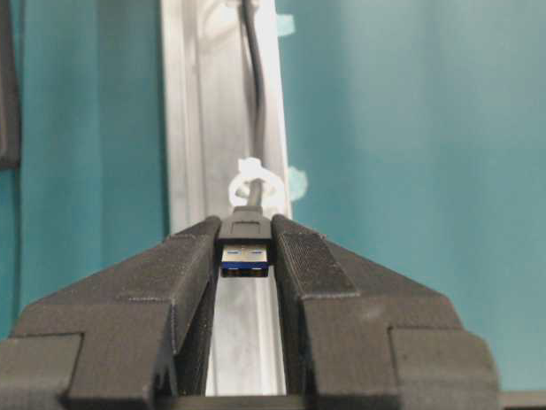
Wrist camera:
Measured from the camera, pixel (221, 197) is 28.3 cm away.
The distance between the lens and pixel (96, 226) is 30.6 cm.
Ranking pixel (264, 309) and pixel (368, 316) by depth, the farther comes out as pixel (264, 309).
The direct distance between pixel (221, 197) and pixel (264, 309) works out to 5.9 cm.
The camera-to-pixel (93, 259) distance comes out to 30.2 cm.
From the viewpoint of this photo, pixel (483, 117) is 30.6 cm away.
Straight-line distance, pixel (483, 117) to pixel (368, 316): 25.5 cm.
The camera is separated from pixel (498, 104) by 30.7 cm.
